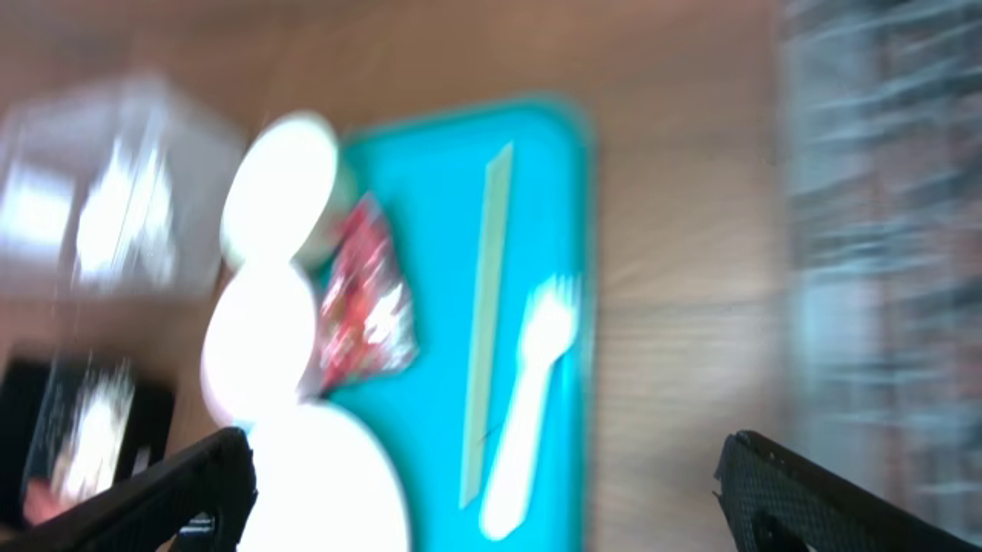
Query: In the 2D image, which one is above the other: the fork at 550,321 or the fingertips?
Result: the fork at 550,321
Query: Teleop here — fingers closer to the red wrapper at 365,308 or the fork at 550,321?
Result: fork
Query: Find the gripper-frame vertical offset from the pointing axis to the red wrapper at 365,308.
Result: down: 10.4 cm
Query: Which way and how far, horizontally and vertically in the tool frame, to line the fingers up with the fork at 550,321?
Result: right: 3.9 cm, down: 8.9 cm
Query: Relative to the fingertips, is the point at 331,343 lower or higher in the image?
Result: higher
